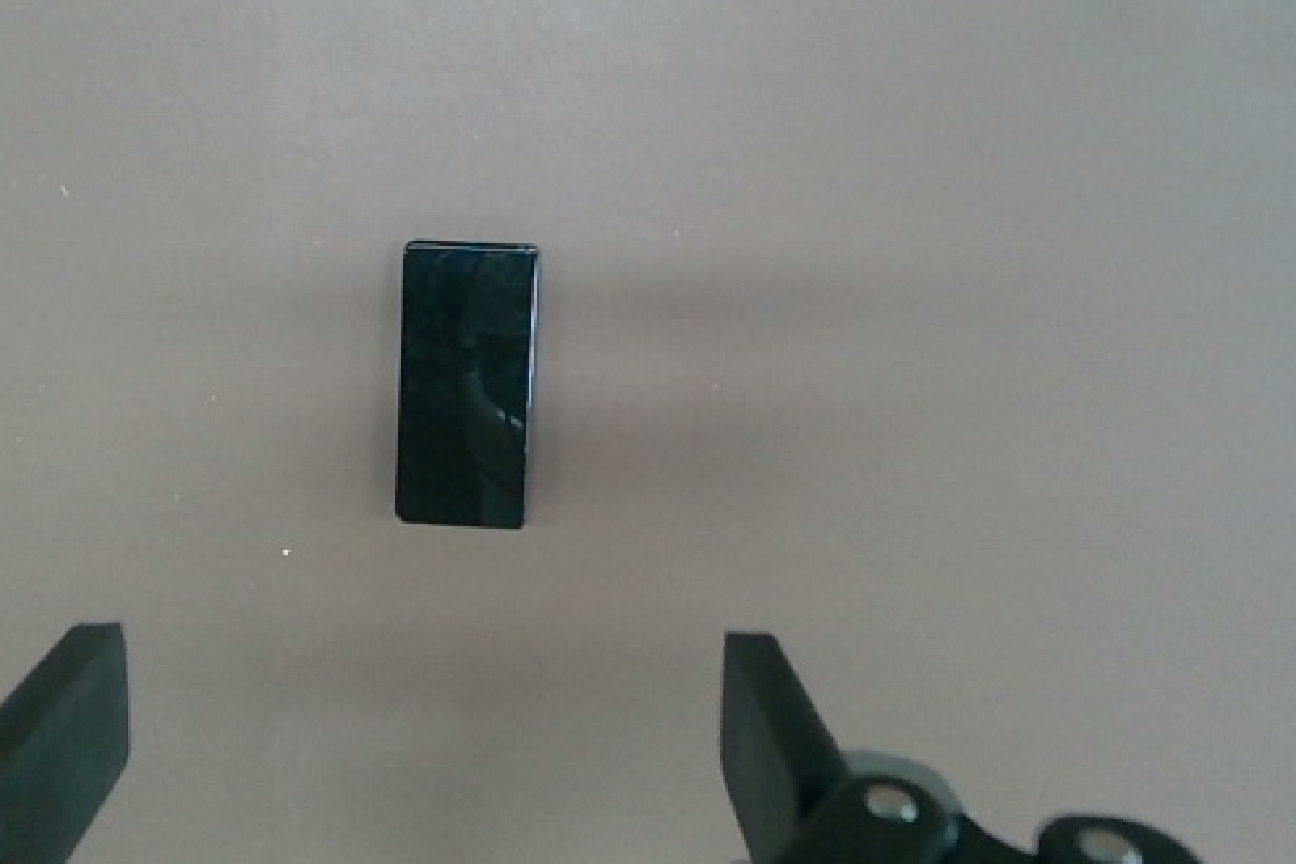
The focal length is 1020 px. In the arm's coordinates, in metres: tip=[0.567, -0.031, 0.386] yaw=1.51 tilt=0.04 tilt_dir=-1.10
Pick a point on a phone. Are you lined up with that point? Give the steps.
Phone: at (469, 294)
Where the gripper would land: (495, 304)
Gap right in the picture ~ -0.014 m
Gap up in the picture ~ 0.005 m
Picture right, in the arm's axes = (cos(yaw), sin(yaw)) = (cos(1.51), sin(1.51)) = (0.061, 0.998)
Picture up, in the arm's axes = (-sin(yaw), cos(yaw)) = (-0.998, 0.061)
Move = gap right * picture right + gap up * picture up = -0.014 * (0.061, 0.998) + 0.005 * (-0.998, 0.061) = (-0.006, -0.014) m
Target = tip + move = (0.567, -0.031) + (-0.006, -0.014) = (0.561, -0.045) m
Distance to move = sqrt((-0.006)**2 + (-0.014)**2) = 0.015 m
Lined up (within 0.02 m)? 0.015 < 0.02, so yes
